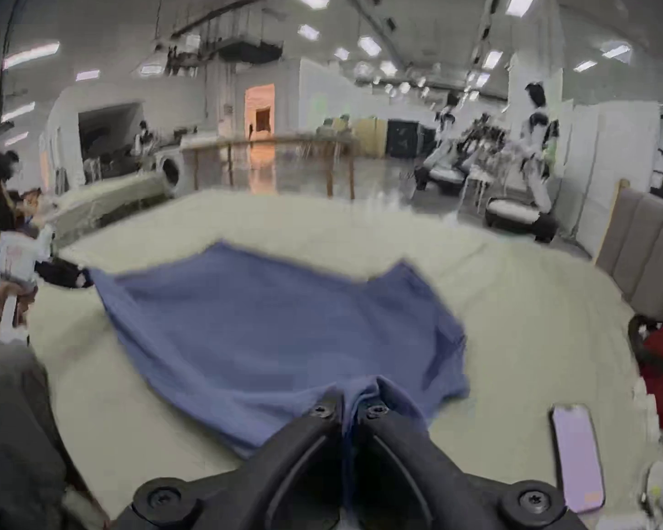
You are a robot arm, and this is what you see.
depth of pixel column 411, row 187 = 3.911 metres.
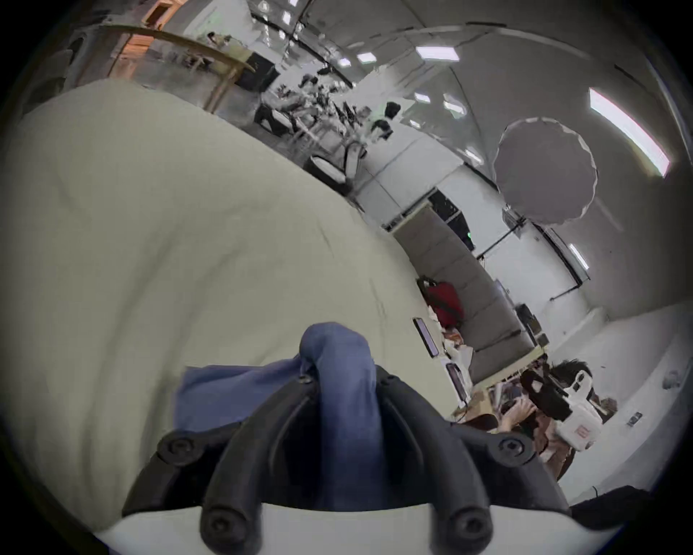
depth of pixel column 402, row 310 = 0.692 metres.
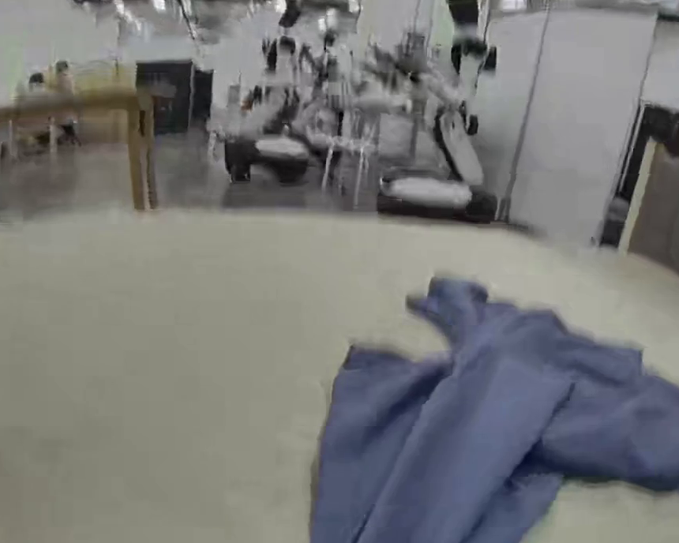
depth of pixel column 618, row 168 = 2.523 metres.
